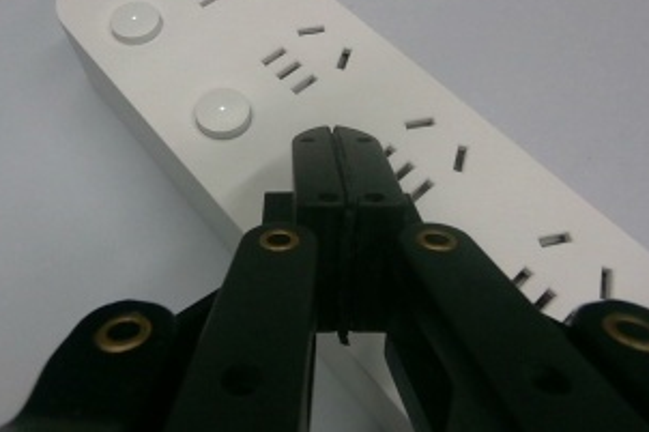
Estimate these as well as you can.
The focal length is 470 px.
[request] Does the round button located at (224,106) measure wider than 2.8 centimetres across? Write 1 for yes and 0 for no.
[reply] 0
